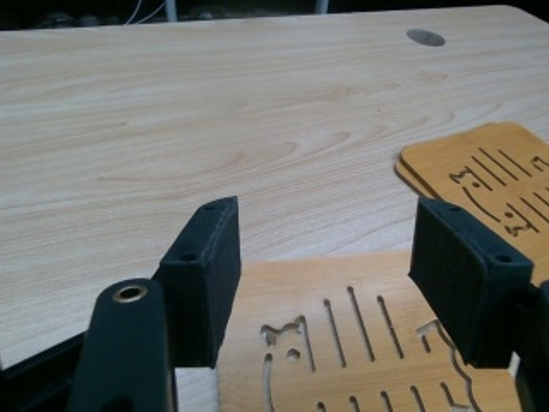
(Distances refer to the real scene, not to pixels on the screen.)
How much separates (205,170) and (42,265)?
11.1cm

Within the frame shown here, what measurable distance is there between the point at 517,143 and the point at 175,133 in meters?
0.28

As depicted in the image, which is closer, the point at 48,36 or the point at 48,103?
the point at 48,103

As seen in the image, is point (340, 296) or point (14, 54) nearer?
point (340, 296)

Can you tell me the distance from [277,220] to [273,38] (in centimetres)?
26.2

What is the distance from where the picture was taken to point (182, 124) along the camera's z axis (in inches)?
11.50

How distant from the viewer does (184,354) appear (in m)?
0.08

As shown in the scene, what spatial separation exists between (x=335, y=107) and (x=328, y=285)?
7.26 inches

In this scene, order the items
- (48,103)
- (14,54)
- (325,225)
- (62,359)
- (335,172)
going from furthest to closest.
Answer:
(14,54), (48,103), (335,172), (325,225), (62,359)

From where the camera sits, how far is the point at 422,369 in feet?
0.57

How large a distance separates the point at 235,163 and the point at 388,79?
0.20m

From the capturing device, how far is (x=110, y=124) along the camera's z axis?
0.28 meters

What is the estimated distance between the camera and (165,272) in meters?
0.07

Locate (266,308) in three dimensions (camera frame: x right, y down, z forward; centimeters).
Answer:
(-0.4, 5.3, 19.2)

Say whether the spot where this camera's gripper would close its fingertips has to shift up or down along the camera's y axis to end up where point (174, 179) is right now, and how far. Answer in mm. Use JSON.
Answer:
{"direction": "up", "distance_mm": 24}

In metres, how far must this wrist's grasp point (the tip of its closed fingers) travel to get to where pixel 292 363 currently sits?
0.09

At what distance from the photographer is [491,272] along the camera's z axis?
0.227 ft

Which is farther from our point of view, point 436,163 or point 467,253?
point 436,163

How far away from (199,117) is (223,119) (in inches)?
0.76

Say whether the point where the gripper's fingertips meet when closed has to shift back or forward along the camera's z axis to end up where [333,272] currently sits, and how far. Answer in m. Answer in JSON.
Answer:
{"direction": "forward", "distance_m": 0.098}

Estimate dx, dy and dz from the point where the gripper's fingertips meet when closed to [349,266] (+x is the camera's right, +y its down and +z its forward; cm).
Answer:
(2.8, 2.9, 10.1)

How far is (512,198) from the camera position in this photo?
0.26 meters

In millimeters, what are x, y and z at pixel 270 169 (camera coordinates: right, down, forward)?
(-3, -26, 267)

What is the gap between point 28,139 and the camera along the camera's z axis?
0.26 m

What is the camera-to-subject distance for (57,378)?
65mm

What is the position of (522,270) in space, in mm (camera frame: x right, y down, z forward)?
(47, 12, 68)

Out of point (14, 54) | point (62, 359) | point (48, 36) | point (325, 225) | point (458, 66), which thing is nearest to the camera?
point (62, 359)
